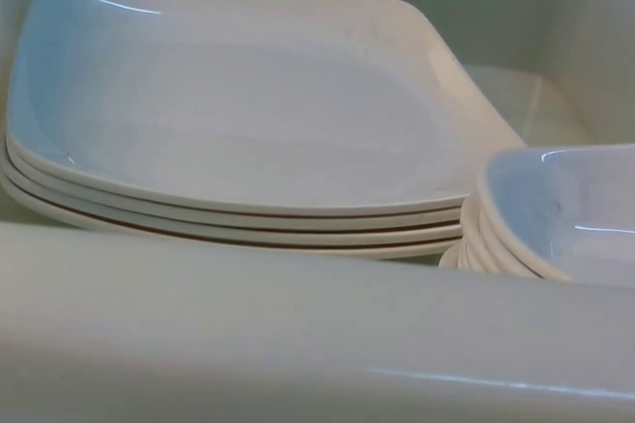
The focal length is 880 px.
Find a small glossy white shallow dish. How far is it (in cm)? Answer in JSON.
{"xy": [295, 107], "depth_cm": 46.4}
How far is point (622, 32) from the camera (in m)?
0.480
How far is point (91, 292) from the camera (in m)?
0.131
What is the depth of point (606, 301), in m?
0.136
